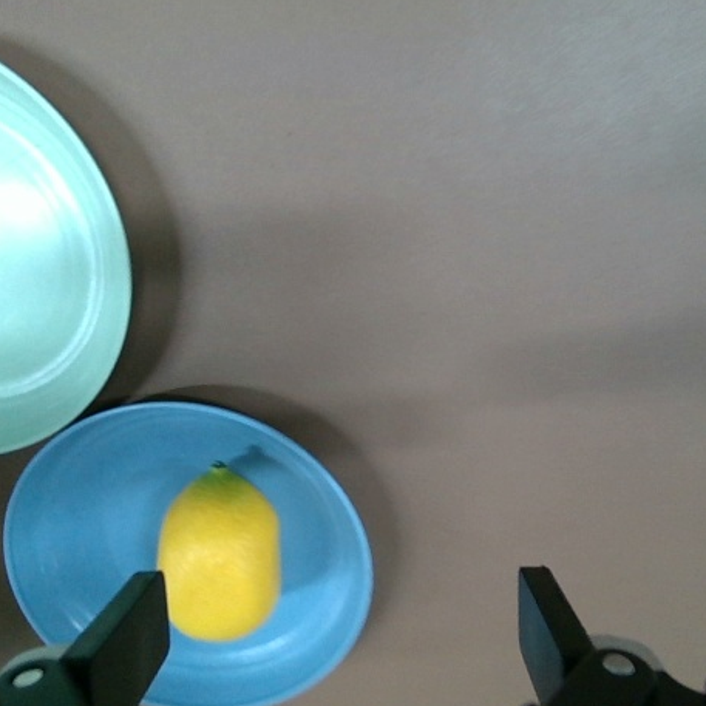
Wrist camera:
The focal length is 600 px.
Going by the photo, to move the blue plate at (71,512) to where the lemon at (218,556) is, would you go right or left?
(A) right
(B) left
A
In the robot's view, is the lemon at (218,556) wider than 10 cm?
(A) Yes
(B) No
B
